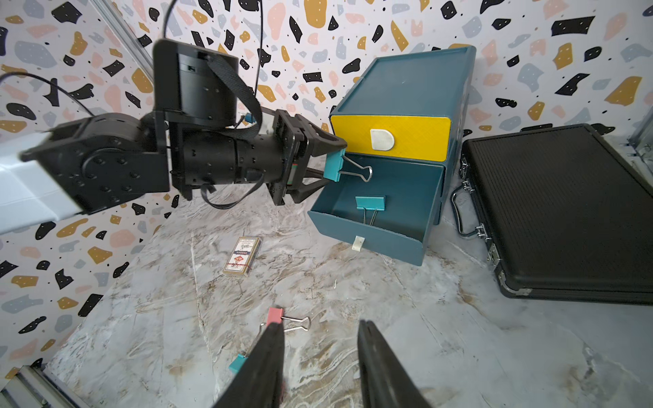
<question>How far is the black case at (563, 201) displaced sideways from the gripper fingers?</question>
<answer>356 millimetres to the right</answer>
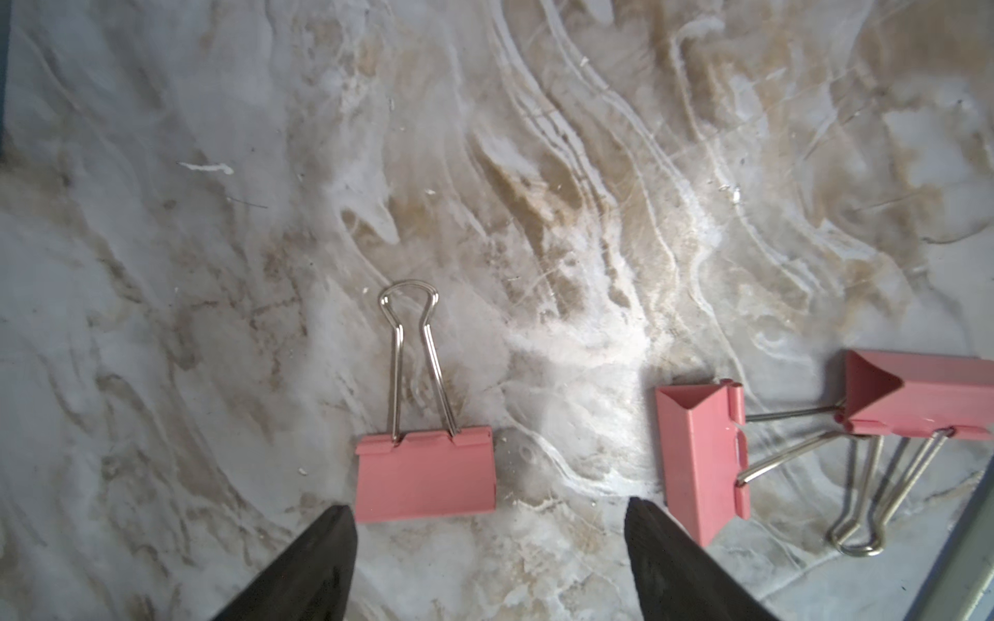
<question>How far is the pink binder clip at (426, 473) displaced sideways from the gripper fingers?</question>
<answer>23 millimetres to the left</answer>
